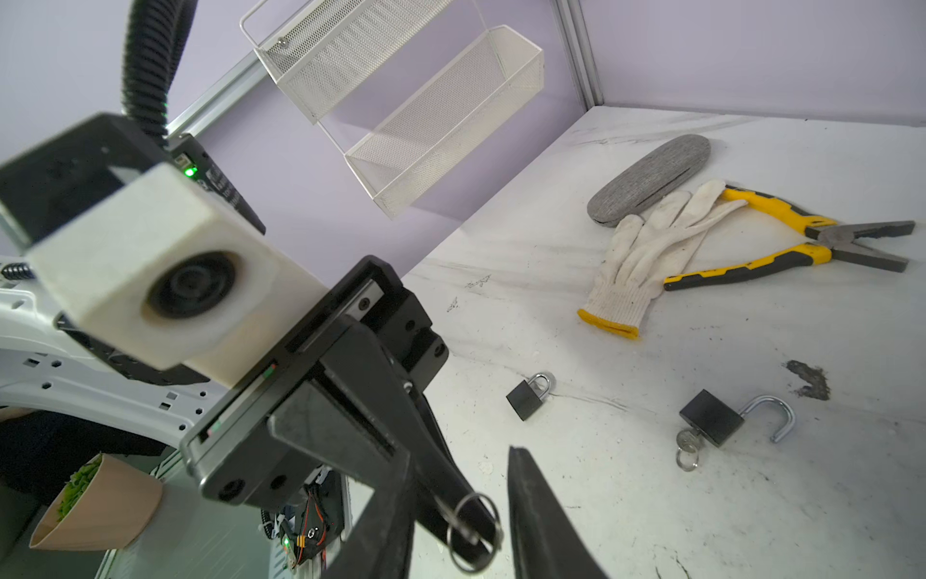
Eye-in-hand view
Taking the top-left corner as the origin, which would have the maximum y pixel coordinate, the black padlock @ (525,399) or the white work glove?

the black padlock

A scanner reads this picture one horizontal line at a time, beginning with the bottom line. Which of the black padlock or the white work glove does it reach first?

the black padlock

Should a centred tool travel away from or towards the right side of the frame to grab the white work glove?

towards

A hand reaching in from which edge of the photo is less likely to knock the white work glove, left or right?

left

